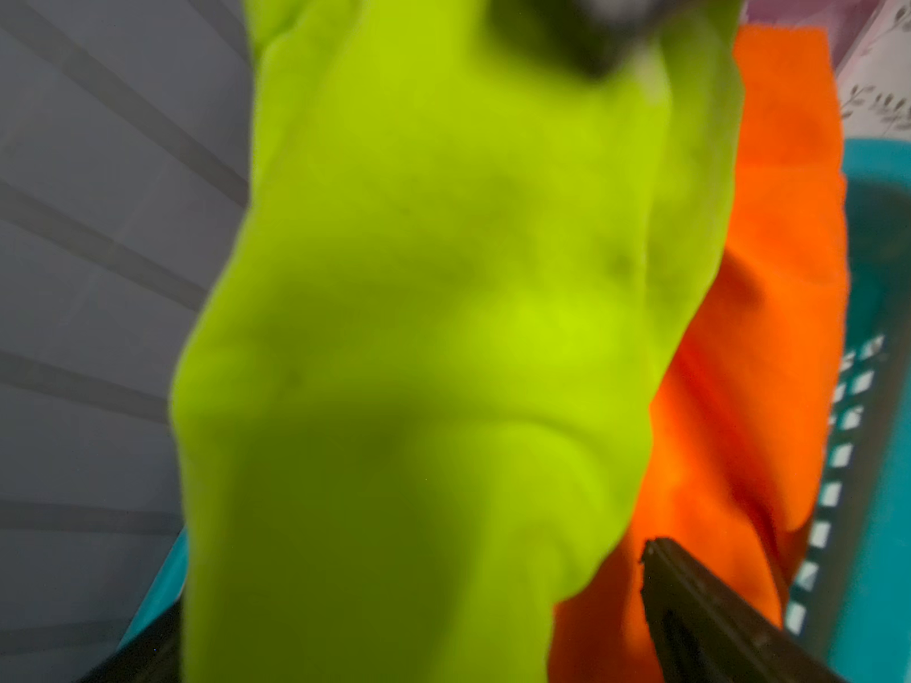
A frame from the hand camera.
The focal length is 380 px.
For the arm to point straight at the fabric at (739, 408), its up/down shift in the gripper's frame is 3.4 centimeters up.
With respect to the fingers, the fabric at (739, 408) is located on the right.
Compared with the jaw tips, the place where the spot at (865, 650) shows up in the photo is lower.
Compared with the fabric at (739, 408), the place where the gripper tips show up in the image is lower.
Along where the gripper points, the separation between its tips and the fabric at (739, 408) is 1.2 centimeters.
